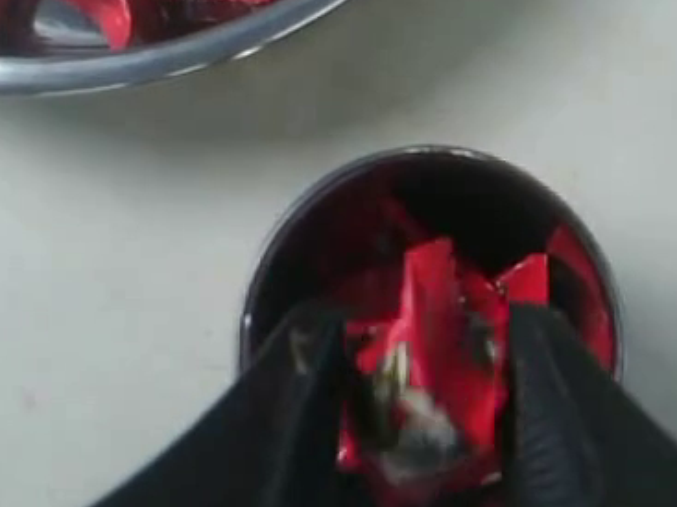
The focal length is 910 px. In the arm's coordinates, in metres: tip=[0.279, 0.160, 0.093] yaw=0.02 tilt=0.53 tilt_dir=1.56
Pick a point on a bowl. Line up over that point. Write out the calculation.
Bowl: at (469, 196)
Going straight down, the gripper lands at: (412, 326)
Gap right in the image ≈ 0.010 m
Gap up in the image ≈ 0.027 m
Image right, in the arm's axes = (cos(yaw), sin(yaw)) = (cos(0.02), sin(0.02)) = (1.000, 0.020)
Image up, in the arm's axes = (-sin(yaw), cos(yaw)) = (-0.020, 1.000)
Move = gap right * image right + gap up * image up = 0.010 * (1.000, 0.020) + 0.027 * (-0.020, 1.000) = (0.009, 0.027) m
New position = tip + move = (0.279, 0.160) + (0.009, 0.027) = (0.288, 0.187) m
Length of the move = sqrt(0.009^2 + 0.027^2) = 0.028 m
Lined up before moving (within 0.02 m)? 0.028 >= 0.02, so no
